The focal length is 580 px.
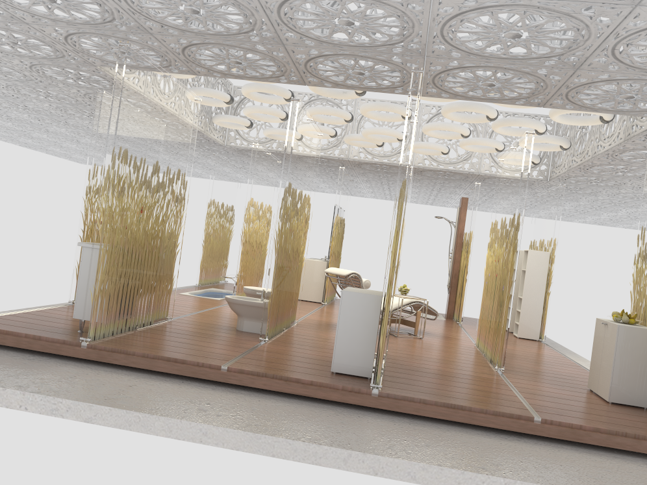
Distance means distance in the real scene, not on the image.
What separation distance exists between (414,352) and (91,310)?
3.55 meters

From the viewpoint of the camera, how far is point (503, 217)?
6.95 metres

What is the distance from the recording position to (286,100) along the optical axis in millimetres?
7860

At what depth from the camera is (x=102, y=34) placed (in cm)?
541

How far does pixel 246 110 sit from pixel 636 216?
1019 cm

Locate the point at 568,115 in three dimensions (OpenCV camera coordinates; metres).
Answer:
(3.05, -1.57, 7.16)

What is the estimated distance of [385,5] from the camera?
3983mm

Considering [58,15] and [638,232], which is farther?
[638,232]

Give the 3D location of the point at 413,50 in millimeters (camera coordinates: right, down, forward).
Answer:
(747, -1590, 4786)

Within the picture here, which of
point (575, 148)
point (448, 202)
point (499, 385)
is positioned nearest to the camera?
point (499, 385)

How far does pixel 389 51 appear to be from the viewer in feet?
16.0

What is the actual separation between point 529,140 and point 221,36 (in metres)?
3.48

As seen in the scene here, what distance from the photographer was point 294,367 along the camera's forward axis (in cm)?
504

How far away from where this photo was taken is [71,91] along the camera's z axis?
8.12 meters

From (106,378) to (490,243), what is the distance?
203 inches

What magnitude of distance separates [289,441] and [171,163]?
3.51 m

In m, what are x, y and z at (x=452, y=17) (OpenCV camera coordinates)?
(0.90, -1.58, 4.03)

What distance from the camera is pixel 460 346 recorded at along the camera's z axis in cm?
770

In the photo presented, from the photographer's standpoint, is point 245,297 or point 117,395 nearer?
point 117,395

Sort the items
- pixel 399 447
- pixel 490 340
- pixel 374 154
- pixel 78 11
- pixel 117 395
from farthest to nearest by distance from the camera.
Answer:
1. pixel 374 154
2. pixel 490 340
3. pixel 78 11
4. pixel 117 395
5. pixel 399 447

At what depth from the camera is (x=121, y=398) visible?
4068 mm

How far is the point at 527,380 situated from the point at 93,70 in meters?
5.97

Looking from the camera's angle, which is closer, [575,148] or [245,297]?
[245,297]
